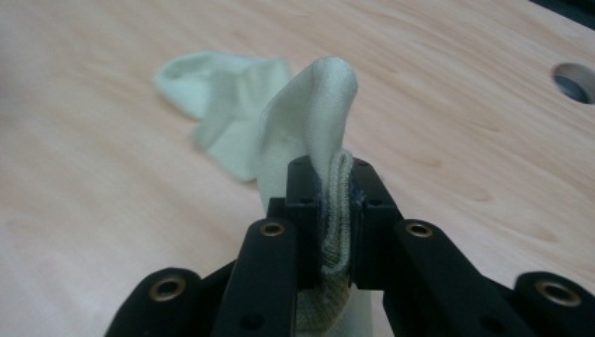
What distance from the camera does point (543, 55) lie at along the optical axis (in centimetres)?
29.7

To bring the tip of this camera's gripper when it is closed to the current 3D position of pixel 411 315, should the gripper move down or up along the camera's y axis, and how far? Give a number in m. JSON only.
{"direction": "down", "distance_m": 0.023}

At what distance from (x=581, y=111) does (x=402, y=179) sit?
18.8 centimetres

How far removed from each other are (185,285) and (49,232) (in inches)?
7.69

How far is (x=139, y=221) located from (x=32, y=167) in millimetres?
90

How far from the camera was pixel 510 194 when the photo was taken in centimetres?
23.0

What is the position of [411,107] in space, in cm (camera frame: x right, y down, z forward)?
(9.8, -5.3, 25.8)

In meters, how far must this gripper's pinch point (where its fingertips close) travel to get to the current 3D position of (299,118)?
0.030

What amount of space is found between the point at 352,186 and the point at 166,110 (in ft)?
0.658

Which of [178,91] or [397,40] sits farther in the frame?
[397,40]

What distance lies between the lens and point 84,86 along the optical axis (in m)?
0.247

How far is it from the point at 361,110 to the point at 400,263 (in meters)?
0.201

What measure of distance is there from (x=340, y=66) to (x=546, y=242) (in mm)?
214

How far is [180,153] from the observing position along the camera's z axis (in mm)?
227

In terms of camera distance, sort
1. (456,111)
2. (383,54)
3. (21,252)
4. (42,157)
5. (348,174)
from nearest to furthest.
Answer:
(348,174)
(21,252)
(42,157)
(456,111)
(383,54)

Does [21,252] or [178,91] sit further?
[178,91]

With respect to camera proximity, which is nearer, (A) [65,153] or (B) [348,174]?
(B) [348,174]

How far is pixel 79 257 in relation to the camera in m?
0.192

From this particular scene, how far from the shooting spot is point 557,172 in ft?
0.790

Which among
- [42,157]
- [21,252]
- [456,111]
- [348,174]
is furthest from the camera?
[456,111]

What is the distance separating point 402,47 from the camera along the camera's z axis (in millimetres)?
288

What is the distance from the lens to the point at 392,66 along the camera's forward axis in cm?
27.7

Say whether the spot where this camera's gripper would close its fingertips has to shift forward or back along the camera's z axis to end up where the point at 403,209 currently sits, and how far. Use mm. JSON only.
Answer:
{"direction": "forward", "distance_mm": 107}

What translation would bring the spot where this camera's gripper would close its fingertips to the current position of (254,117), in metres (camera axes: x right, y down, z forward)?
(-0.041, -0.049, 0.125)

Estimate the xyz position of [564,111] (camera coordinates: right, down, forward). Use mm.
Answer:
(238, -51, 268)

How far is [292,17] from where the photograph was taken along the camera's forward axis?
29.6cm

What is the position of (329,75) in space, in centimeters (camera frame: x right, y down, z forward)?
(1.2, -3.3, 10.7)
